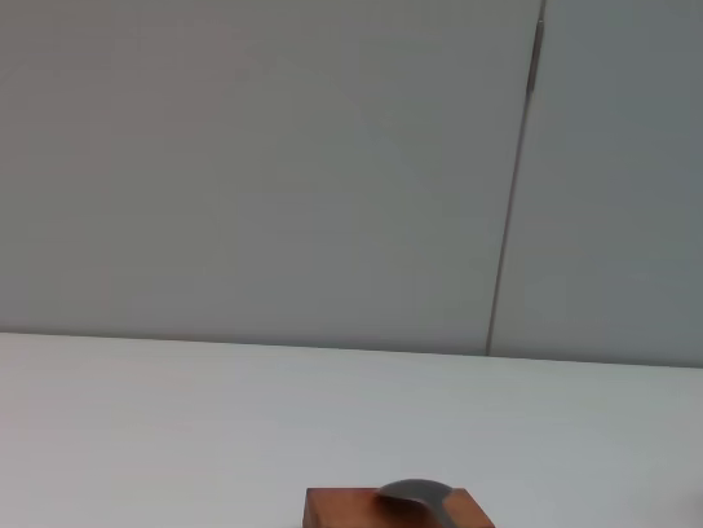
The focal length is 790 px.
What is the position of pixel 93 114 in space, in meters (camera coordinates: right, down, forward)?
(-0.153, -0.089, 0.468)

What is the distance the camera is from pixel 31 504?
0.933 feet

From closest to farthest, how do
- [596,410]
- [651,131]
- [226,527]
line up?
[226,527] → [596,410] → [651,131]

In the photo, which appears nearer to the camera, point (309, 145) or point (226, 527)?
point (226, 527)

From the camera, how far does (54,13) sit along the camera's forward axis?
0.45 metres

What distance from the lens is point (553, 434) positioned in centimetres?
40.8

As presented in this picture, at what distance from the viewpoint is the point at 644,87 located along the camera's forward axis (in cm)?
52.7

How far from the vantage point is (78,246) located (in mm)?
484

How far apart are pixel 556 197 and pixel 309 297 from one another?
7.07 inches

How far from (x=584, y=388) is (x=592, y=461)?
0.393ft

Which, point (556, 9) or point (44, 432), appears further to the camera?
point (556, 9)

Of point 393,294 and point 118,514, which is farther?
point 393,294

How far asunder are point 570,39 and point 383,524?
1.204 feet

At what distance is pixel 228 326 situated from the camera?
1.681 ft

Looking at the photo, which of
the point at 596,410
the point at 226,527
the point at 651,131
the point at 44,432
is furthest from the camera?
the point at 651,131

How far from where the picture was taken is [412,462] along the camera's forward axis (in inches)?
13.94

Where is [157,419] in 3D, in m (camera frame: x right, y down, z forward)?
(-0.091, 0.073, 0.372)

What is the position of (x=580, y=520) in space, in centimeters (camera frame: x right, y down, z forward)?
(9.1, 10.2, 31.5)

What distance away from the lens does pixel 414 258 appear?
0.52 m

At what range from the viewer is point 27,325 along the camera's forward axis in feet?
1.60

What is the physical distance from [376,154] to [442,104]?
53mm

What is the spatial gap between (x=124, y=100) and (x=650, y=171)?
1.141ft

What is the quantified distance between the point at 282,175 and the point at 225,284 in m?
0.08
